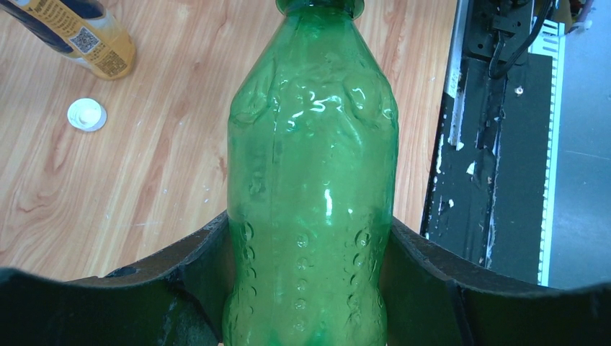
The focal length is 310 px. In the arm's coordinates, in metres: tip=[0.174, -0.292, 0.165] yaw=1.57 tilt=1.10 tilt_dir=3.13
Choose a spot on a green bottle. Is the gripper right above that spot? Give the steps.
Green bottle: pixel (311, 180)
Going straight down, the gripper lands at: (308, 212)
Error right in the image ~ 0.000 m
Error up in the image ~ 0.006 m
Image right, in the arm's axes = (cos(yaw), sin(yaw)) = (cos(1.57), sin(1.57)) = (0.001, 1.000)
Image up, in the arm's axes = (-sin(yaw), cos(yaw)) = (-1.000, 0.001)
Move = error right * image right + error up * image up = 0.000 * (0.001, 1.000) + 0.006 * (-1.000, 0.001) = (-0.006, 0.000) m
Goal = tip + move = (0.174, -0.292) + (-0.006, 0.000) = (0.168, -0.292) m
Distance to move = sqrt((-0.006)**2 + 0.000**2) = 0.006 m
Lined up (within 0.02 m)? 0.006 < 0.02, so yes
